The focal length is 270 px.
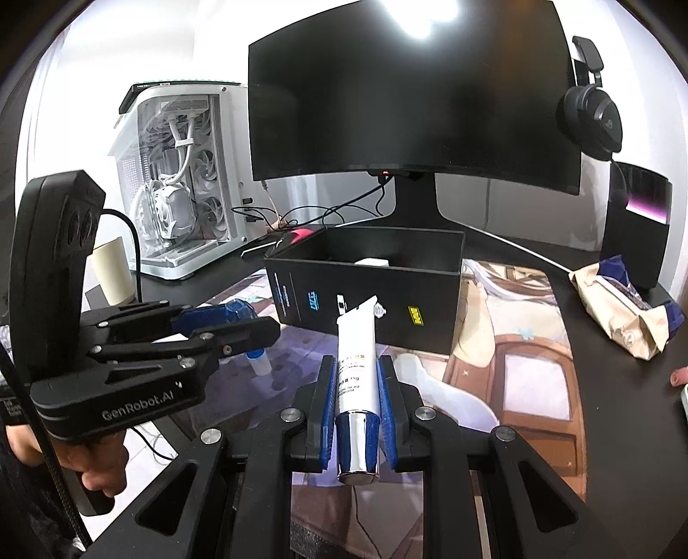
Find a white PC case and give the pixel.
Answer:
(185, 172)

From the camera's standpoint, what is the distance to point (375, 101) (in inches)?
12.83

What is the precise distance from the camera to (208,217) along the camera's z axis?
54.8 cm

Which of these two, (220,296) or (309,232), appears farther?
(309,232)

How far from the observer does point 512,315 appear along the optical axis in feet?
0.791

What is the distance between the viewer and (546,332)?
0.209 meters

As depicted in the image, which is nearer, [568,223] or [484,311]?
[484,311]

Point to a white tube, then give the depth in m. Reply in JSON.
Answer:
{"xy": [356, 348], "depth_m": 0.122}

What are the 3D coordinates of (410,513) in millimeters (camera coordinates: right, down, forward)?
(28, 108, 99)

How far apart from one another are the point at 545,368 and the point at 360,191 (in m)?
0.586

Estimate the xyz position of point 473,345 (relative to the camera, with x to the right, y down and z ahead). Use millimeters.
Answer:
(102, 40, 211)

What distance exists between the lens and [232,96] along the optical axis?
16.08 inches

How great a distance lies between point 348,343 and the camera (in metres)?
0.127

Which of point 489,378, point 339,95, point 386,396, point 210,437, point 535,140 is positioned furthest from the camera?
point 339,95

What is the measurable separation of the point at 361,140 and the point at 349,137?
0.075 ft

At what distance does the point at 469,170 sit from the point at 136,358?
0.410m

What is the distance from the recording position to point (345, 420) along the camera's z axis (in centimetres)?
9.0

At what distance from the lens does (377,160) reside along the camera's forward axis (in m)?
0.377

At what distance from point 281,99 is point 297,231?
274mm

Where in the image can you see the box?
[370, 297]
